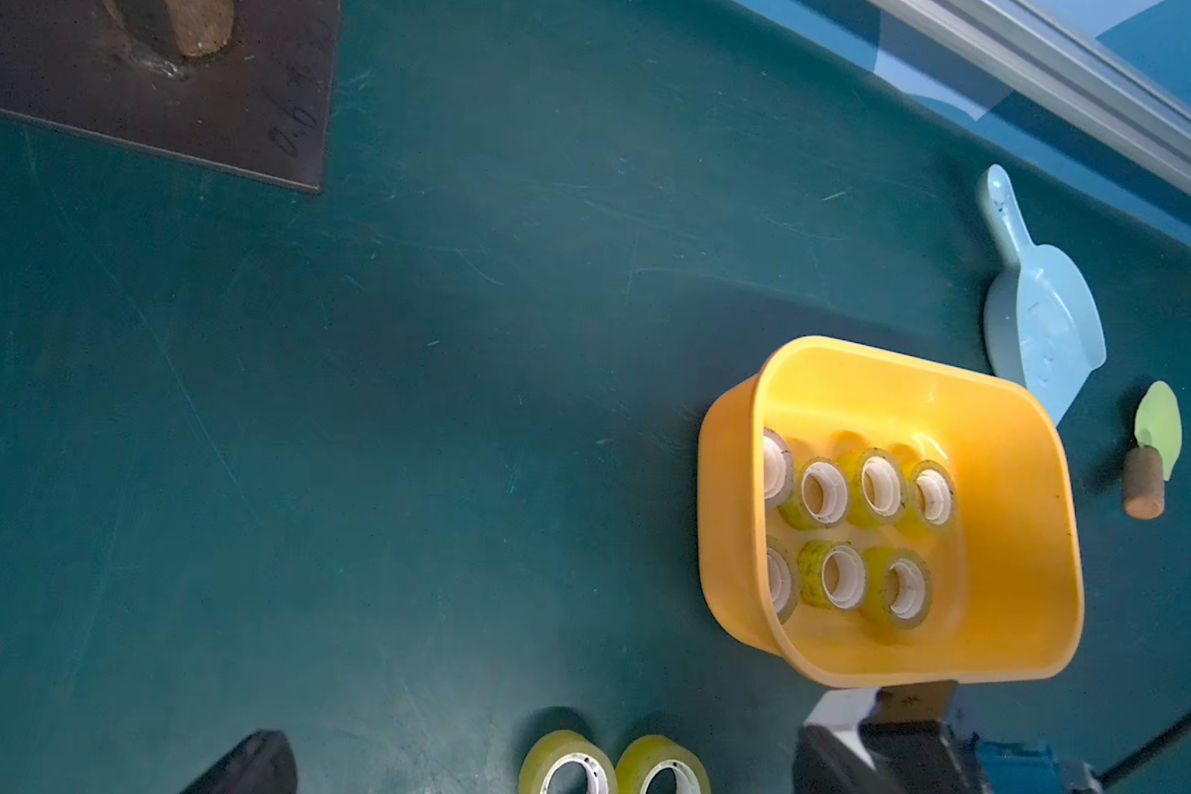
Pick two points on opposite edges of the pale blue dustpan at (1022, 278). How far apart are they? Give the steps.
Actual span ≈ 19.5 cm
Endpoints: (984, 175), (1069, 406)
Span in pixels = √((1069 - 984)² + (406 - 175)²) = 246 px
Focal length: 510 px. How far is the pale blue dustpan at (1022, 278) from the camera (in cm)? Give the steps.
Depth = focal length · actual span / span in pixels = 510 · 19.5 / 246 = 40.4 cm
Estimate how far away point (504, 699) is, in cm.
24.7
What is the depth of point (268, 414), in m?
0.232
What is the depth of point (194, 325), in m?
0.227
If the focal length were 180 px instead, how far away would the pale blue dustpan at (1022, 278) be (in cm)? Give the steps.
Depth = focal length · actual span / span in pixels = 180 · 19.5 / 246 = 14.3 cm
